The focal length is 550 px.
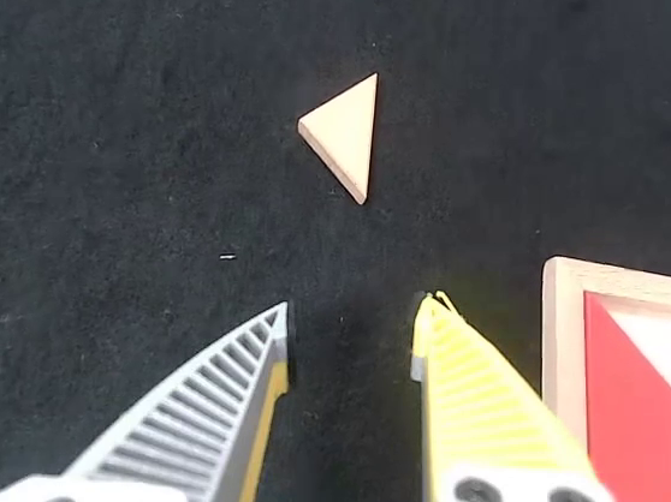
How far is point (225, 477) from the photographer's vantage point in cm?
8.4

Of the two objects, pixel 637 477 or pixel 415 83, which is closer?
pixel 637 477

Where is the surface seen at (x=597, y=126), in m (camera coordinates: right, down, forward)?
(0.098, -0.047, 0.207)

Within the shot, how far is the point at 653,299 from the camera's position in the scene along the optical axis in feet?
0.598

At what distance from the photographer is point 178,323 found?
16.2cm

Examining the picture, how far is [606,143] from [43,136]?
0.644ft

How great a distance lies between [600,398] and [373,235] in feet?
0.276

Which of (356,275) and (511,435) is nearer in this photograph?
(511,435)

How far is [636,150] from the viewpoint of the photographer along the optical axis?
0.676ft

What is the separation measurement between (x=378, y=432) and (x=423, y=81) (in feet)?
0.407

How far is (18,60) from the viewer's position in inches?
7.05

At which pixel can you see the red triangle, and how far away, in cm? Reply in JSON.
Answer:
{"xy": [647, 387], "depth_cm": 17.1}

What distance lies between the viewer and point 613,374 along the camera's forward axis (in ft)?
0.563

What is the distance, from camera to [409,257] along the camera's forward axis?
18.0 cm

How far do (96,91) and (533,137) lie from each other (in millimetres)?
154

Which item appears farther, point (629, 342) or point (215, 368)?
point (629, 342)

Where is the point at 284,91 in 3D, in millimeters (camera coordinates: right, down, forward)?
(-18, -56, 191)

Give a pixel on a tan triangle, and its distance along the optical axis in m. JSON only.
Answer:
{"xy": [343, 135], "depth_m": 0.184}

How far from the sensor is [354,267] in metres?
0.176
